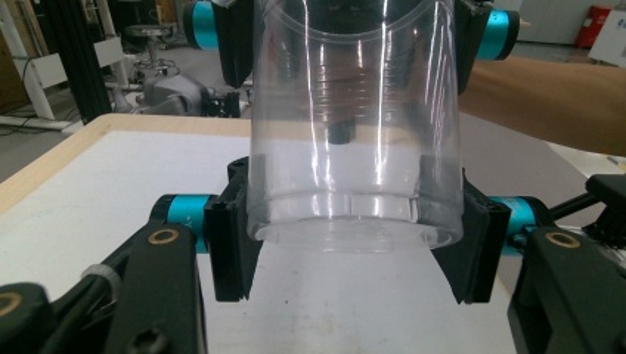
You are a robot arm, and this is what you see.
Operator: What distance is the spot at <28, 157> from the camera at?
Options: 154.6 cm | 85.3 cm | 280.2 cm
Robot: 154.6 cm
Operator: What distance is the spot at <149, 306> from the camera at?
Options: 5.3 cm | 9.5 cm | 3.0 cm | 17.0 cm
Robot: 5.3 cm
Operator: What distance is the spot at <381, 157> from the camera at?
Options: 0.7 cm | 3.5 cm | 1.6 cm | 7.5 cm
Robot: 7.5 cm
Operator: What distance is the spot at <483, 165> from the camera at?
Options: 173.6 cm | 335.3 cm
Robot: 173.6 cm
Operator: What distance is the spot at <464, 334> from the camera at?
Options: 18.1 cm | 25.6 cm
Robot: 25.6 cm
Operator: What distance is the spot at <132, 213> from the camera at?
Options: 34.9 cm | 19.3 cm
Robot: 34.9 cm
